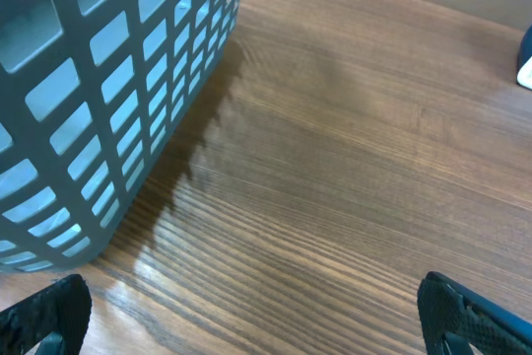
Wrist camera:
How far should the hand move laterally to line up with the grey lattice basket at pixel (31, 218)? Left: 4.0 inches.
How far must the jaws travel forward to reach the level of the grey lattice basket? About 2.0 inches.
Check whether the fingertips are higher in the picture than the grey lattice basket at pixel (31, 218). No.
